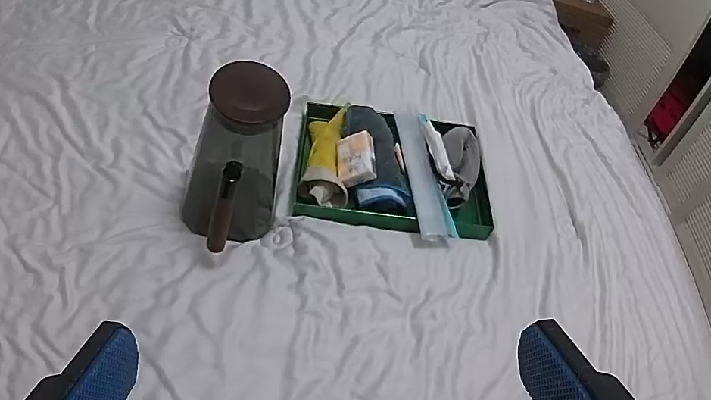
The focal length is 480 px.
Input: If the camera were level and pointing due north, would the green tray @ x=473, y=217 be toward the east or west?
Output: east
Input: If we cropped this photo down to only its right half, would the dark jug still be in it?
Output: no
